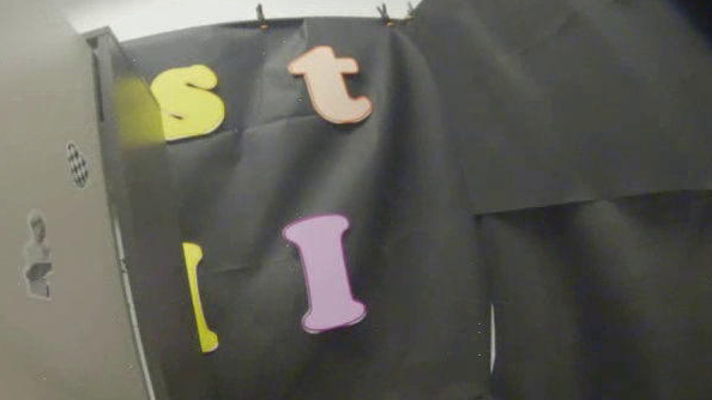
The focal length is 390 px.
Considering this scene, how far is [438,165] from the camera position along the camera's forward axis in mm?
914

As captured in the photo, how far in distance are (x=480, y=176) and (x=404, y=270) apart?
0.310 meters

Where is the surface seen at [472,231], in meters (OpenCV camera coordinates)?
(0.285, 0.070, 0.894)

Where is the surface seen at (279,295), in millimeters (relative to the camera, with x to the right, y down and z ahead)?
(-155, 226, 766)

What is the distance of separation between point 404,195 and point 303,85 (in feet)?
1.244

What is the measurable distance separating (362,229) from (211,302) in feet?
1.218

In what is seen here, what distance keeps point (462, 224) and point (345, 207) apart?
28.3 cm

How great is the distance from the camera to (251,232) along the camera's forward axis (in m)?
0.788

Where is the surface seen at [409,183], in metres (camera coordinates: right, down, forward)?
(0.128, -0.047, 0.909)

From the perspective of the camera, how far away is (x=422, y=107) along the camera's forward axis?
3.103 feet

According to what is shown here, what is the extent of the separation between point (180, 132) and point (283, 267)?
418 millimetres

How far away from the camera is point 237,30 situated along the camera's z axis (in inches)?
36.46

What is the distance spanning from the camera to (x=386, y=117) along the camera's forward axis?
92.1cm

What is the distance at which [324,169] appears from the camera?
2.850ft

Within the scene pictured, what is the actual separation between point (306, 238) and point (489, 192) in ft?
1.453

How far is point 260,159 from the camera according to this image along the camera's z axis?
2.742 ft

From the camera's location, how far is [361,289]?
0.831 m

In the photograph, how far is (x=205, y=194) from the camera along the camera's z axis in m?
0.790
